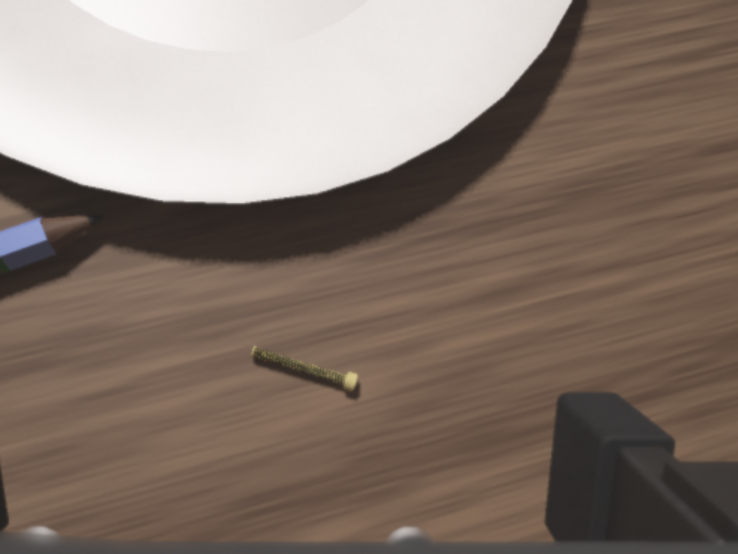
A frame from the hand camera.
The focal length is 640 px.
The spot at pixel column 513, row 48 on the left side of the tool?
A. No
B. Yes

A.

Looking at the image, is the spot at pixel column 244, row 96 situated on the gripper's left or right?
A. left
B. right

A.

Does the bolt lie closer than 2.7 cm to the tips of the claw?
A. No
B. Yes

A.

How much farther forward along the gripper's axis is the spot at pixel column 244, row 96 than the fingertips?
A. 15.4 cm
B. 7.1 cm
C. 3.3 cm

B.

